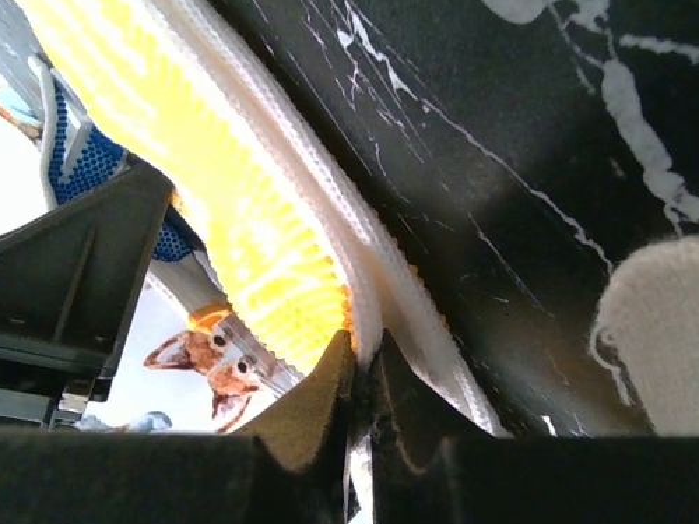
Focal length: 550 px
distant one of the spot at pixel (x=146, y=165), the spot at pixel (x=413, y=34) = spot at pixel (x=146, y=165)
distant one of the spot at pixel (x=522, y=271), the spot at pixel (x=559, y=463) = spot at pixel (x=522, y=271)
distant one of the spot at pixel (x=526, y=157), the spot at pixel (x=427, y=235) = spot at pixel (x=427, y=235)
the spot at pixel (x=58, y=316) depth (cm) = 21
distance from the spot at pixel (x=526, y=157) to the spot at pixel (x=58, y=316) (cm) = 20
